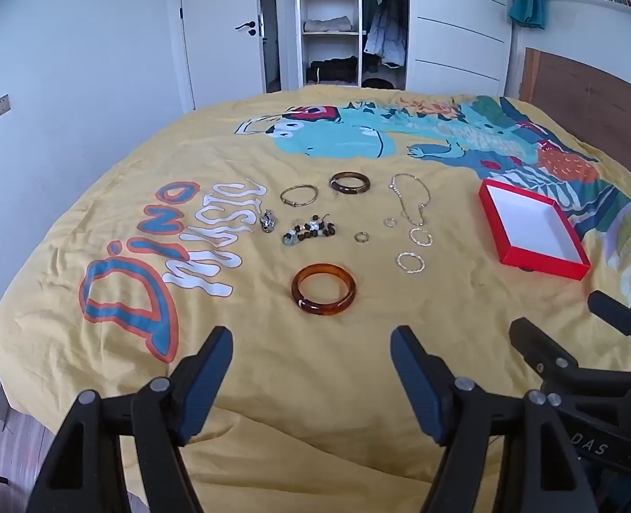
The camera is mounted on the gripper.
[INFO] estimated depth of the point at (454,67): 125 centimetres
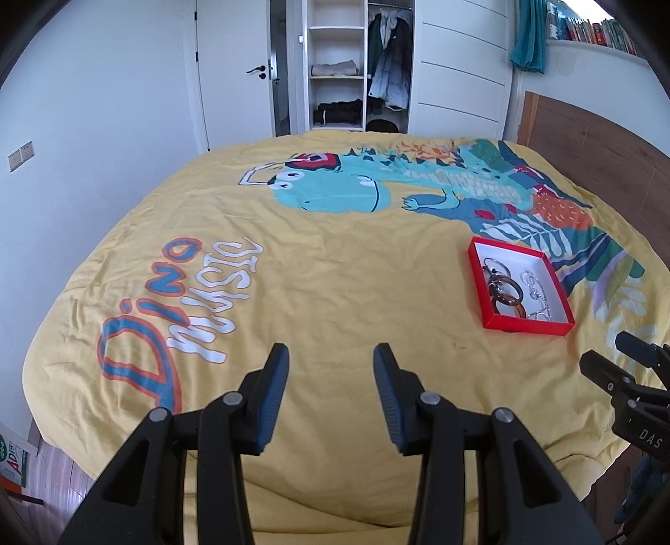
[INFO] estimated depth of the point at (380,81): 125 centimetres
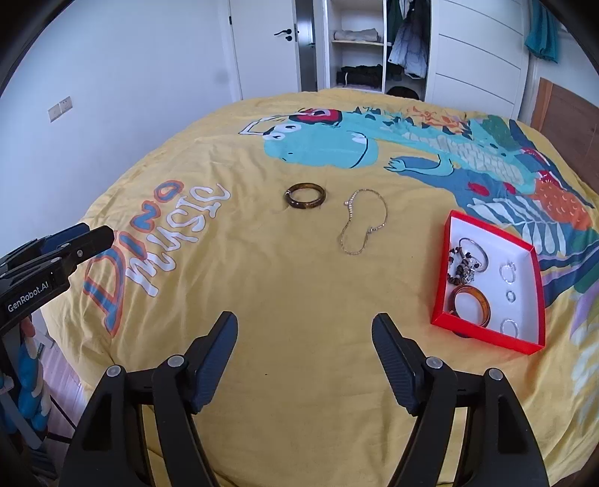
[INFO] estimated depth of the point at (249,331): 27 centimetres
